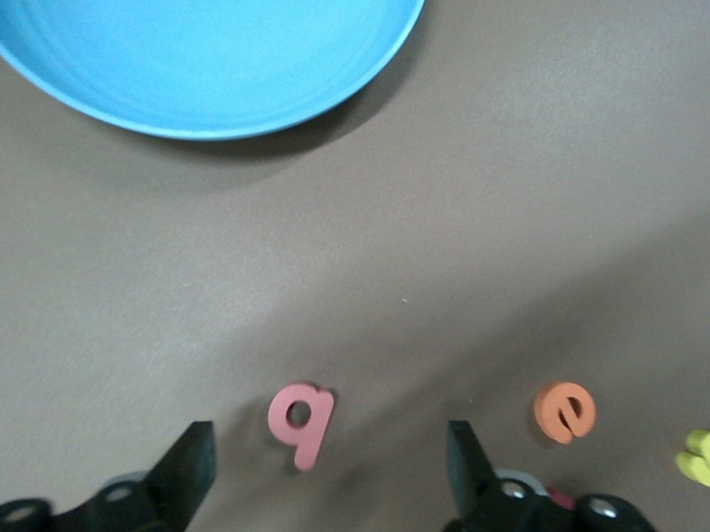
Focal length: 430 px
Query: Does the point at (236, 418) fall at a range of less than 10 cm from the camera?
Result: no
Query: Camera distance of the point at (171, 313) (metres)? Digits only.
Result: 0.187
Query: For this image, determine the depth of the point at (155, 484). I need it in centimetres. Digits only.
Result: 11.5
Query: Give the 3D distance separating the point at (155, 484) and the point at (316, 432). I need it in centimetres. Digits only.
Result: 7.7
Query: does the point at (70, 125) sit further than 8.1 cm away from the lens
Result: yes
